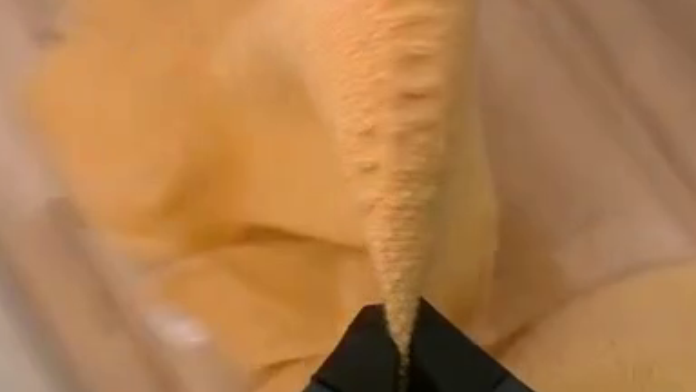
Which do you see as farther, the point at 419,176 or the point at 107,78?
the point at 107,78

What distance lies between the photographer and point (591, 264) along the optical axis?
0.980 ft

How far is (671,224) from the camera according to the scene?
287 mm

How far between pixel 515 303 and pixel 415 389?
24.1 centimetres

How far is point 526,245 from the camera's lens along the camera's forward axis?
0.309 metres

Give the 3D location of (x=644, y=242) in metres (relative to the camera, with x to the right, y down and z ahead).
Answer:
(0.146, 0.023, 0.290)

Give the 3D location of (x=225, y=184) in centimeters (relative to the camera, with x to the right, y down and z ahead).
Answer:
(-7.1, -0.7, 34.2)

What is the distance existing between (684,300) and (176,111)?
0.295 metres

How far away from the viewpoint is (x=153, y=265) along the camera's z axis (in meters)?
0.374

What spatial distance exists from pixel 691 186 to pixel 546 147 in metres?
0.070

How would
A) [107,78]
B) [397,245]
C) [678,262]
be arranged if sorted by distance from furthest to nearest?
[107,78] > [678,262] > [397,245]

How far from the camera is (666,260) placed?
0.287 m

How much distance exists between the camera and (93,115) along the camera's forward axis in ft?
1.262

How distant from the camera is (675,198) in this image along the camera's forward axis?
0.286 metres

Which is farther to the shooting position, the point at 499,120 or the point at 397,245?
the point at 499,120

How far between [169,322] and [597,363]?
257 mm

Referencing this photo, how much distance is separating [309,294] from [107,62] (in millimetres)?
203

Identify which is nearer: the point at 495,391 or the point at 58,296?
the point at 495,391

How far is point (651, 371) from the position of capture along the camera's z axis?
11.24 inches

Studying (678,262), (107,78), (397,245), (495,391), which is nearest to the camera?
(495,391)

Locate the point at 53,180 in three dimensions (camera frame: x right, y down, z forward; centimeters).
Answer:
(-20.7, -1.1, 40.9)

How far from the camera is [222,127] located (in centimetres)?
34.1
